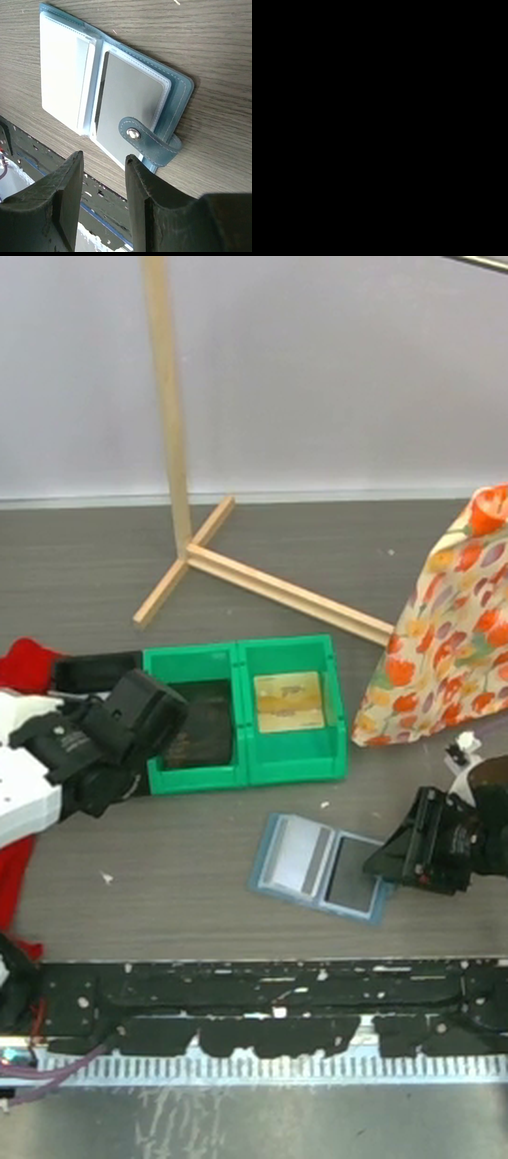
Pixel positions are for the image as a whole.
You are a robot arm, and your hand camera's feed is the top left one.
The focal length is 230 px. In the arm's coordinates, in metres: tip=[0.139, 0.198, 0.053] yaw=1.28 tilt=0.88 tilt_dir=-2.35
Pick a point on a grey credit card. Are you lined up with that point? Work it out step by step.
Grey credit card: pixel (132, 96)
Going straight down, the gripper lands at: (144, 133)
Offset right in the image ≈ -0.006 m
Offset up in the image ≈ 0.032 m
Image right, in the arm's axes = (cos(yaw), sin(yaw)) = (cos(1.28), sin(1.28)) = (0.287, 0.958)
Image up, in the arm's axes = (-sin(yaw), cos(yaw)) = (-0.958, 0.287)
Move = offset right × image right + offset up × image up = -0.006 × (0.287, 0.958) + 0.032 × (-0.958, 0.287) = (-0.032, 0.003) m
New position = tip + move = (0.139, 0.198) + (-0.032, 0.003) = (0.107, 0.201) m
Distance to move = √((-0.032)² + 0.003²) = 0.032 m
Lined up (within 0.02 m)? 0.032 ≥ 0.02, so no
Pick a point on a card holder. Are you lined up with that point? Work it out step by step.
Card holder: pixel (174, 79)
Going straight down, the gripper lands at: (144, 133)
Offset right in the image ≈ 0.022 m
Offset up in the image ≈ 0.049 m
Image right, in the arm's axes = (cos(yaw), sin(yaw)) = (cos(1.28), sin(1.28)) = (0.287, 0.958)
Image up, in the arm's axes = (-sin(yaw), cos(yaw)) = (-0.958, 0.287)
Move = offset right × image right + offset up × image up = 0.022 × (0.287, 0.958) + 0.049 × (-0.958, 0.287) = (-0.041, 0.035) m
New position = tip + move = (0.139, 0.198) + (-0.041, 0.035) = (0.098, 0.233) m
Distance to move = √((-0.041)² + 0.035²) = 0.054 m
Lined up (within 0.02 m)? 0.054 ≥ 0.02, so no
